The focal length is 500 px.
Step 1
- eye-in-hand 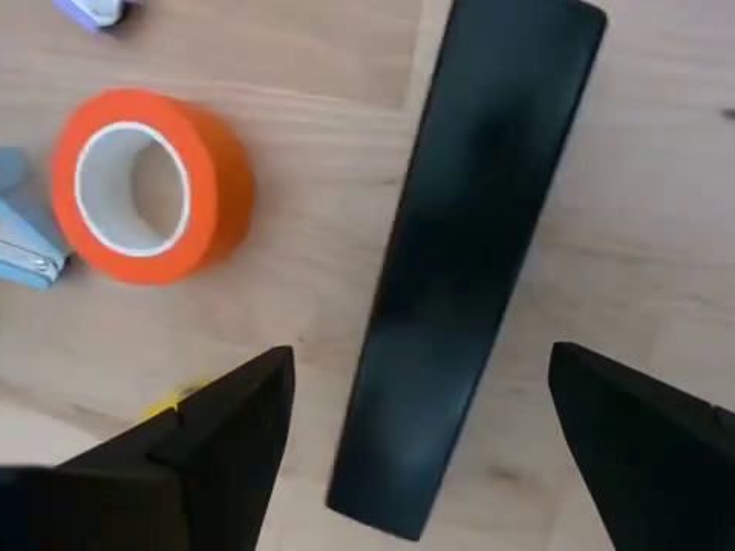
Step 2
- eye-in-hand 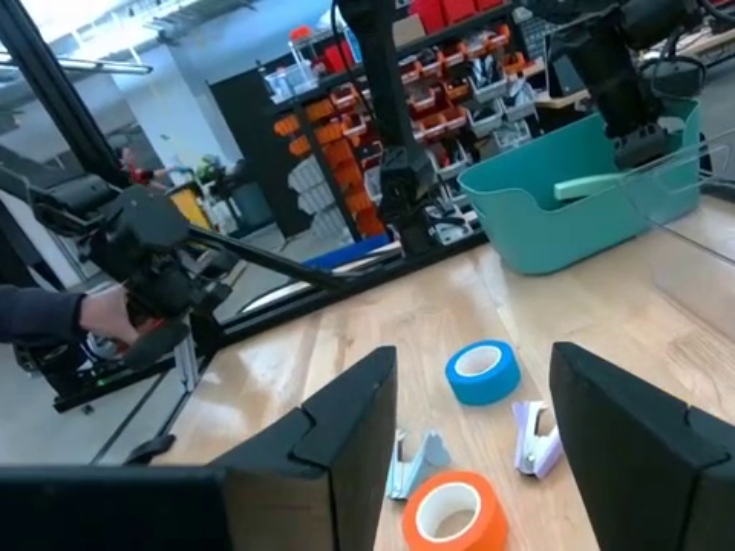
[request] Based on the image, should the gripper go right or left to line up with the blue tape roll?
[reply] right
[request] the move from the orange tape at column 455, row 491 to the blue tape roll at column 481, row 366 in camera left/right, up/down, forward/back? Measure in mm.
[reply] right 32 mm, up 59 mm, forward 132 mm
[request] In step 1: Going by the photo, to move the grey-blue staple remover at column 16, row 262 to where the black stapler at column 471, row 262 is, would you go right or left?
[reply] right
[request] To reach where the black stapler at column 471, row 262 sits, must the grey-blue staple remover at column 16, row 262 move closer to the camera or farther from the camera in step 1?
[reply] closer
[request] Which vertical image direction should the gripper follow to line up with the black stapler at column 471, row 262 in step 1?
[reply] up
